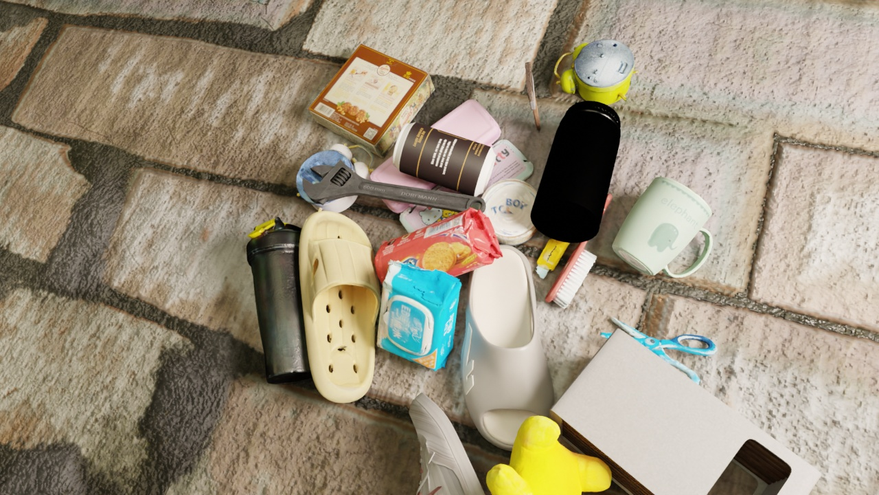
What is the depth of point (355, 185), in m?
0.86
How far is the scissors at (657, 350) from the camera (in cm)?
75.2
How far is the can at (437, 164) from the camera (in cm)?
85.7
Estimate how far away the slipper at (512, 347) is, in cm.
77.5
